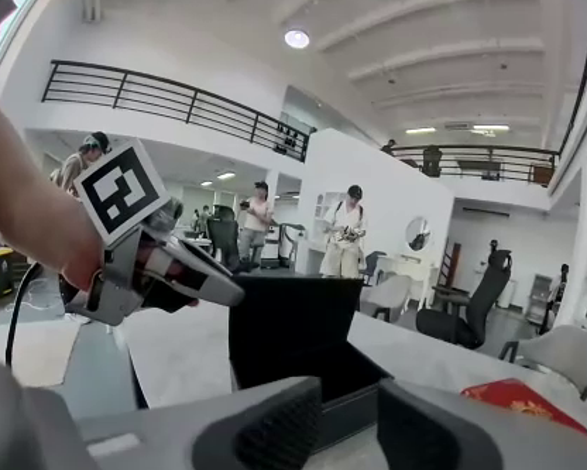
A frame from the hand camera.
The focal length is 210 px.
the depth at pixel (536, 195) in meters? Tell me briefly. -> 2.53 m, roughly.
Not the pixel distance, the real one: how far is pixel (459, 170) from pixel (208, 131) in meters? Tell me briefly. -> Around 6.02 m, point to point.
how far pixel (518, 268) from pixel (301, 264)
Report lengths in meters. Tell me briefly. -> About 5.34 m, straight-line.
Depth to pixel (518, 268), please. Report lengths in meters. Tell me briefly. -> That's 3.19 m.
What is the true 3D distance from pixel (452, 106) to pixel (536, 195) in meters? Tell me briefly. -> Somewhere around 4.54 m.
